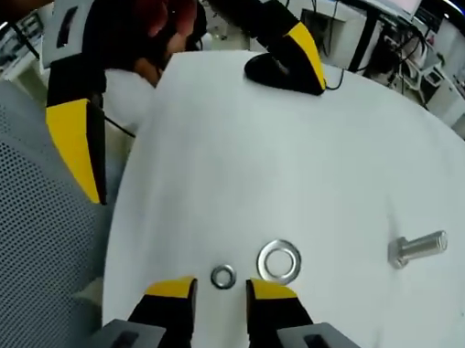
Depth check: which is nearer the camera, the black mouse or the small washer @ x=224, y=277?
the small washer
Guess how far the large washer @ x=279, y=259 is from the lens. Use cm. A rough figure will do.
14 cm
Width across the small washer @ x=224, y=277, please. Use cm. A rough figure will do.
2 cm
